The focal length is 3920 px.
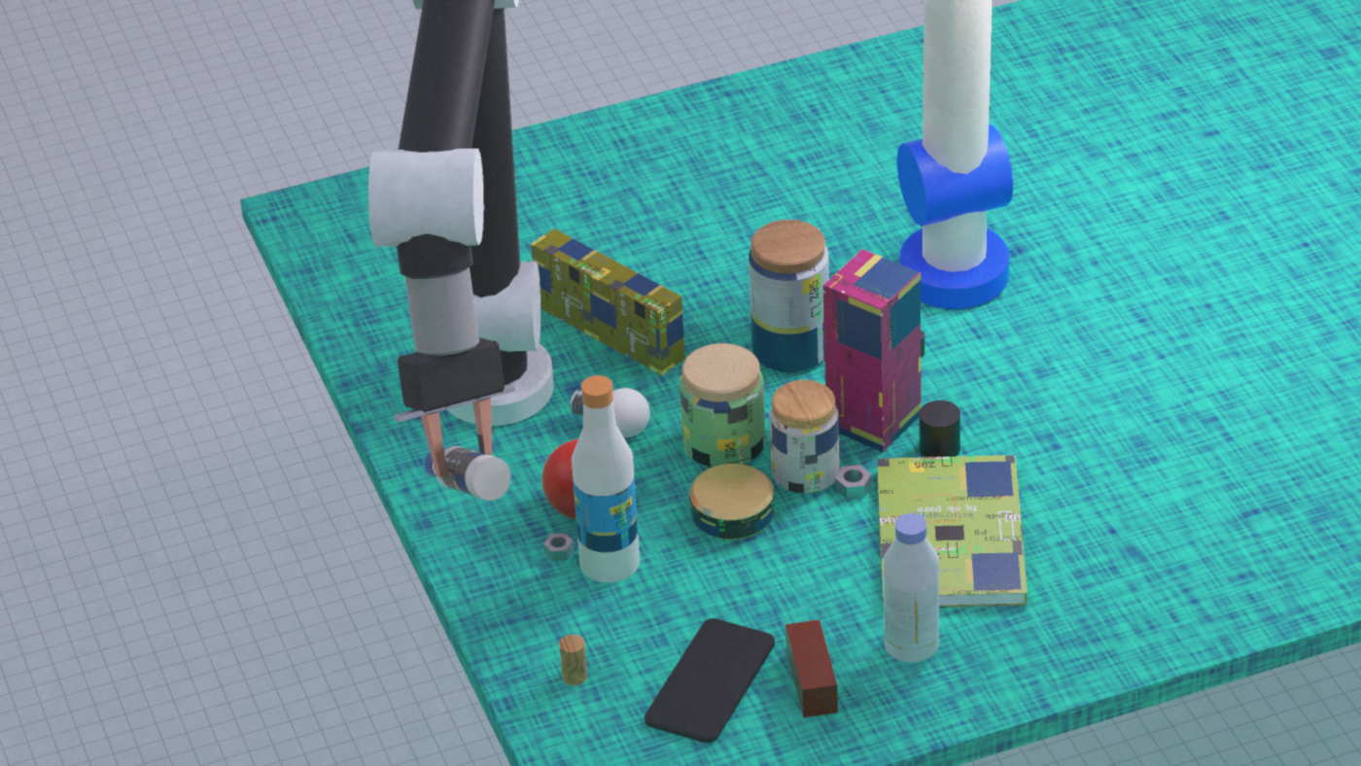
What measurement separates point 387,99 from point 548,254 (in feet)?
6.175

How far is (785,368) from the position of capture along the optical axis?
4.144 m

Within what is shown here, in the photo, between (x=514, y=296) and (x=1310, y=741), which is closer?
(x=514, y=296)

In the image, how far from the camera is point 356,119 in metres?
5.986

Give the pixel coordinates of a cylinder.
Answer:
(573, 660)

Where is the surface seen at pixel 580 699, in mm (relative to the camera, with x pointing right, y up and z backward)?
(-96, -306, -3788)

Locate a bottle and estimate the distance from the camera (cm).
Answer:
[604,489], 383.6 cm

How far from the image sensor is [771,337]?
4.123 meters

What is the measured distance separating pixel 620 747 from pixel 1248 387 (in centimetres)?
82.3

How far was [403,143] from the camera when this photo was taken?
3.767 m

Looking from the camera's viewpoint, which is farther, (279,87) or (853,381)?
(279,87)

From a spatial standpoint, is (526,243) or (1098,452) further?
(526,243)

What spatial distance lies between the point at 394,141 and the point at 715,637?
2.239 m

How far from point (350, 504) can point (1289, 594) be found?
1782 mm

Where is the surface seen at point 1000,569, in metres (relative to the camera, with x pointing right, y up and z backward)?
(0.317, -0.184, -3.880)

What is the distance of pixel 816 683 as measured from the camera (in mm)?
3737

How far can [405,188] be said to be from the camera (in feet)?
12.207

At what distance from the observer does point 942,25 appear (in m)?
4.010

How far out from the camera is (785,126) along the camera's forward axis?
4.493 meters
